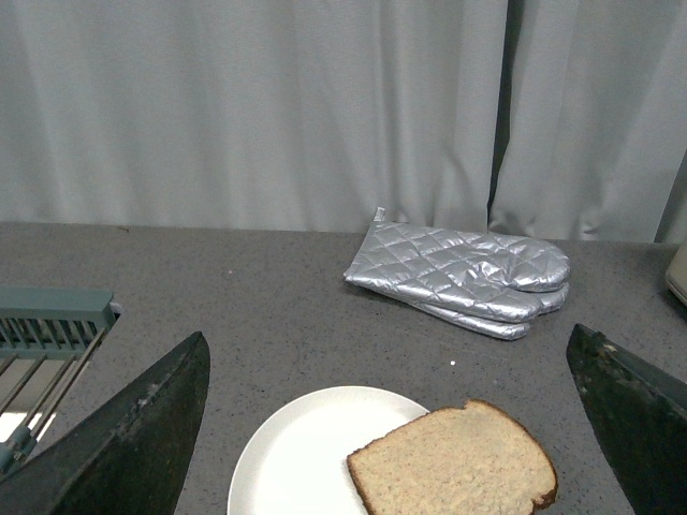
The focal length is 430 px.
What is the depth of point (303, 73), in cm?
53.2
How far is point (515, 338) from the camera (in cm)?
47.0
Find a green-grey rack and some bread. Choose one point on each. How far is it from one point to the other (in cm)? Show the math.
Green-grey rack: at (48, 327), depth ≈ 48.9 cm
Bread: at (451, 467), depth ≈ 32.1 cm
Offset across the image ≈ 42.8 cm
Depth offset = 48.9 - 32.1 = 16.8 cm
Total distance = sqrt(offset across the image^2 + depth offset^2) = sqrt(42.8^2 + 16.8^2) = 46.0 cm
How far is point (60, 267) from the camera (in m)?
0.56
